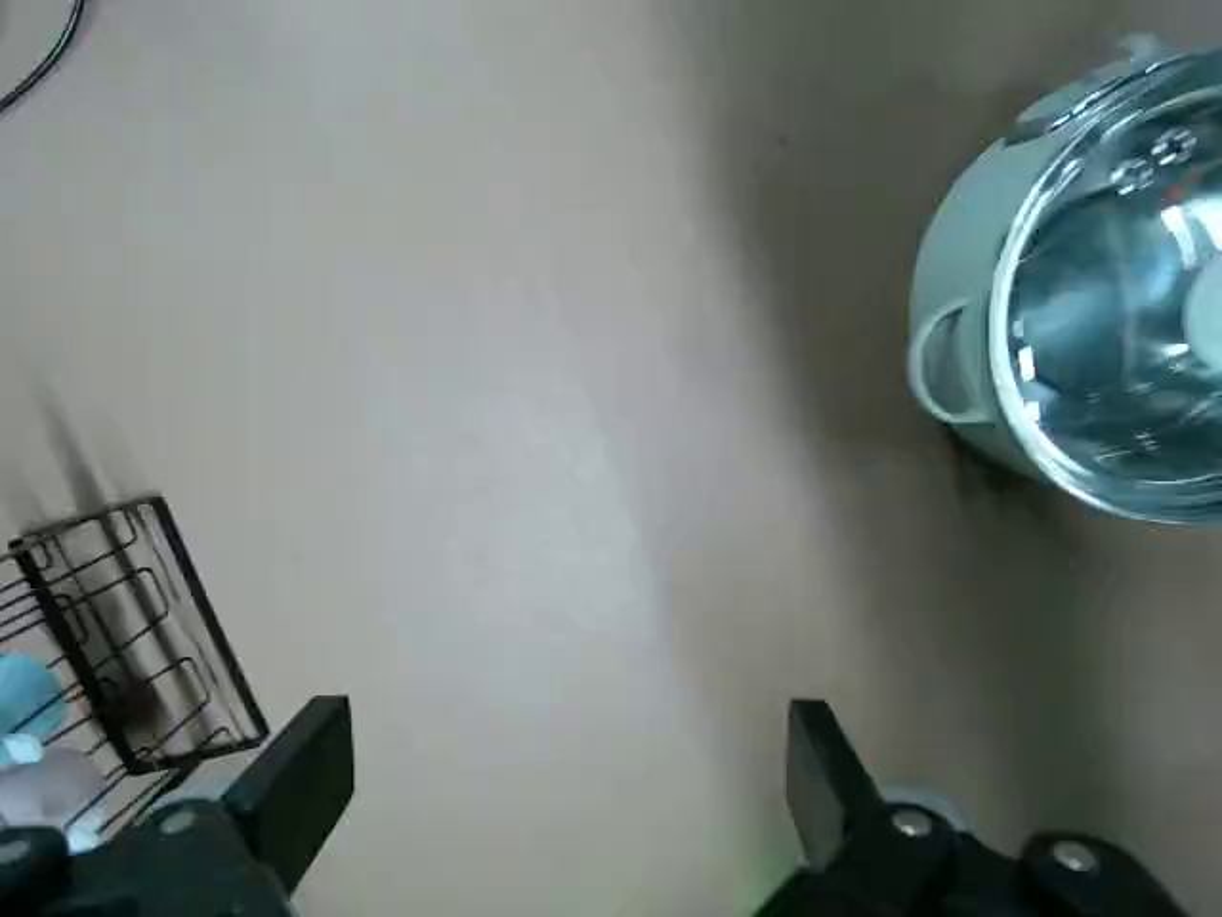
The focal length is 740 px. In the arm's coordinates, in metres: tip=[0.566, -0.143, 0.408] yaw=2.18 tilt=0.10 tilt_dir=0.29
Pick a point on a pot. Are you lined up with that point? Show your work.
Pot: pixel (955, 304)
Spot straight below the gripper: (629, 417)
Gap right in the image ≈ 0.185 m
Gap up in the image ≈ 0.082 m
Image right, in the arm's axes = (cos(yaw), sin(yaw)) = (cos(2.18), sin(2.18)) = (-0.572, 0.820)
Image up, in the arm's axes = (-sin(yaw), cos(yaw)) = (-0.820, -0.572)
Move = gap right · image right + gap up · image up = 0.185 · (-0.572, 0.820) + 0.082 · (-0.820, -0.572) = (-0.173, 0.105) m
Target = tip + move = (0.566, -0.143) + (-0.173, 0.105) = (0.393, -0.038) m
Distance to move = √((-0.173)² + 0.105²) = 0.202 m
Lined up (within 0.02 m)? 0.202 ≥ 0.02, so no
